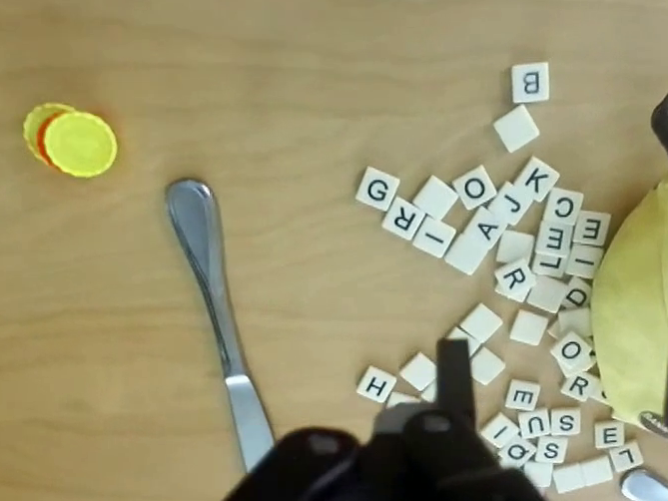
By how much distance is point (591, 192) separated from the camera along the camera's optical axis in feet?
1.274

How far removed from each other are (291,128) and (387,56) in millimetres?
62

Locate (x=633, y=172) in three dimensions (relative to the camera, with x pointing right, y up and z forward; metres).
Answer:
(0.162, 0.043, 0.383)

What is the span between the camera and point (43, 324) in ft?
1.452

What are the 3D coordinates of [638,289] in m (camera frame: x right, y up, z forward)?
(0.158, -0.020, 0.363)

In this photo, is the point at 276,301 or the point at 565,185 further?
the point at 276,301

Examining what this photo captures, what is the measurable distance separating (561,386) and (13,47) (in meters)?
0.344

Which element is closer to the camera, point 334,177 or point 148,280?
point 334,177

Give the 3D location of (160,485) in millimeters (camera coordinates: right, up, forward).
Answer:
(-109, -150, 479)

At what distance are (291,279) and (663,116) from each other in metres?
0.215

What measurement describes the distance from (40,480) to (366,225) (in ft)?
0.878

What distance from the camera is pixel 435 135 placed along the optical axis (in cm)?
38.5

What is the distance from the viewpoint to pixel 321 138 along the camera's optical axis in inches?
15.39

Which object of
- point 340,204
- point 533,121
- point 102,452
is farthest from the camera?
point 102,452

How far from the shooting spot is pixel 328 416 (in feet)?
1.482

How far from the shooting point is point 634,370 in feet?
1.259

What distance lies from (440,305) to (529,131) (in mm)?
111

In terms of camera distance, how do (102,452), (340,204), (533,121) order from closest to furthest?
(533,121) < (340,204) < (102,452)

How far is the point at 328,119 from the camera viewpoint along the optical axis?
38.7cm

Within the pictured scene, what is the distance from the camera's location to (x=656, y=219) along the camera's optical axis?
13.83 inches

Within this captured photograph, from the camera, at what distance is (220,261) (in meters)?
0.416

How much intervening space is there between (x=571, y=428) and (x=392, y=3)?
0.883 ft

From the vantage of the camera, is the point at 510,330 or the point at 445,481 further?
the point at 510,330
